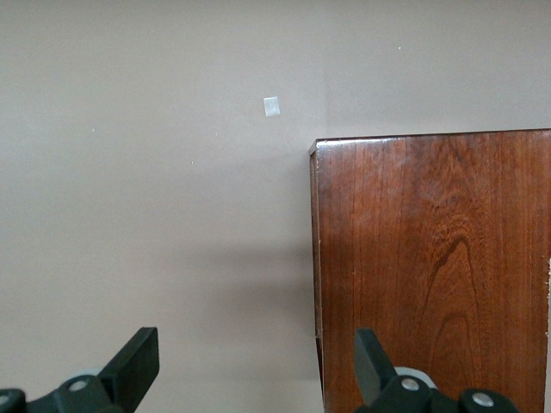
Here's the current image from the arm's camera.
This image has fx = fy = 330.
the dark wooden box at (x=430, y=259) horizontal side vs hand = Right
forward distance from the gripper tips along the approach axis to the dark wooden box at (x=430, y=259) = 20.7 cm
